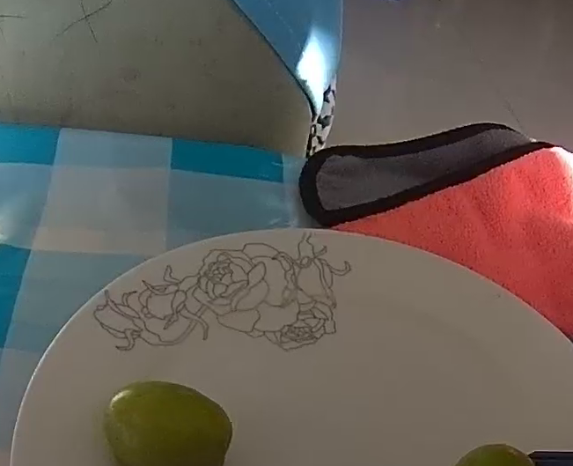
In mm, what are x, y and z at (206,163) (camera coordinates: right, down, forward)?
(-39, -35, 321)

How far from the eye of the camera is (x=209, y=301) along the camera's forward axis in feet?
0.773

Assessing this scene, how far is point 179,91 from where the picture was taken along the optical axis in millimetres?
323

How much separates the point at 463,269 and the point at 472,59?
1335 mm

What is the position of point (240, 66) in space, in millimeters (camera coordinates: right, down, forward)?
(-21, -83, 318)

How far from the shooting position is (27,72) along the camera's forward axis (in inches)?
12.20

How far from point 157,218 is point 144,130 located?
0.070 meters

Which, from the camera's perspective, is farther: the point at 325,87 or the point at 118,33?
the point at 325,87

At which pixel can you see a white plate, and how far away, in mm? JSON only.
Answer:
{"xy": [384, 366], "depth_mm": 230}

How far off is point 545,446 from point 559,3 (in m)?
2.338

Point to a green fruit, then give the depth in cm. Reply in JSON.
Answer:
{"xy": [168, 432], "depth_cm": 16.9}

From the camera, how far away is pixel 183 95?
32.5cm

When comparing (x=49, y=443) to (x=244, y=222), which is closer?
(x=49, y=443)

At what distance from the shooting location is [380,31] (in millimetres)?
1490

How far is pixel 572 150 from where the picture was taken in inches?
48.15

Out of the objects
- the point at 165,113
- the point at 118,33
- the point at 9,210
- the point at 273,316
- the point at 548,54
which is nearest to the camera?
the point at 273,316

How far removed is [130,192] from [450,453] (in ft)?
0.592

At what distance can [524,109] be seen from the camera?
131.9 cm

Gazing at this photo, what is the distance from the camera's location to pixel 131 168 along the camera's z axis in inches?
12.16
